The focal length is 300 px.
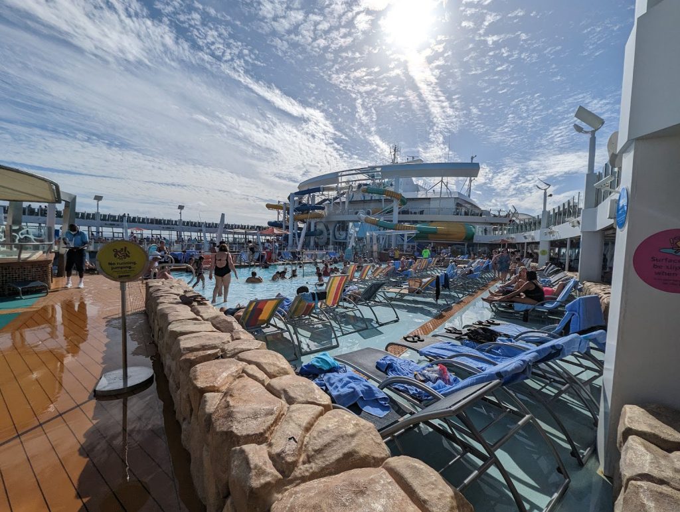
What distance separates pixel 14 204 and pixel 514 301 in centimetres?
1234

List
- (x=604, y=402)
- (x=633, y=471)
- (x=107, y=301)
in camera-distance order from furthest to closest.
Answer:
(x=107, y=301) > (x=604, y=402) > (x=633, y=471)

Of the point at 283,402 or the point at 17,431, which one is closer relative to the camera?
the point at 283,402

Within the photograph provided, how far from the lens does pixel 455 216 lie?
36.3 m

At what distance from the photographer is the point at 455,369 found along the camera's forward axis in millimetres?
3264

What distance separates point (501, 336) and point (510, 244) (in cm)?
2925

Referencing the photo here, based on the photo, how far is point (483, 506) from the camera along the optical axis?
1656 millimetres

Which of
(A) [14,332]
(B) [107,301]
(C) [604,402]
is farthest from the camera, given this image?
(B) [107,301]

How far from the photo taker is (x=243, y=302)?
746 cm

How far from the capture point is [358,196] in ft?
133

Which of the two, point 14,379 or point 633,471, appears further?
point 14,379

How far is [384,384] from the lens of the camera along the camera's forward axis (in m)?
2.18

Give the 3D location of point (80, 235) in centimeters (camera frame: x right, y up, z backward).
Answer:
(-619, 49, -710)

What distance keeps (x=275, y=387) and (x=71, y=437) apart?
1.52 metres

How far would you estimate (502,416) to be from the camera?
5.90ft

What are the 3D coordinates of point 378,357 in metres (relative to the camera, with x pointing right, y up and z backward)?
(0.39, -1.03, -3.01)

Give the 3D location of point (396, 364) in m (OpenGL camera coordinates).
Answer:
(0.52, -0.99, -2.71)

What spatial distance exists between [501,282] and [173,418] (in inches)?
453

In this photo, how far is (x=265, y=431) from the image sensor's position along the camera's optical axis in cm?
127

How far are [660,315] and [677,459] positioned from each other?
71 centimetres

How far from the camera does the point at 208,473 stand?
1.43 meters

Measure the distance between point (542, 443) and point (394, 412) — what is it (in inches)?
44.7
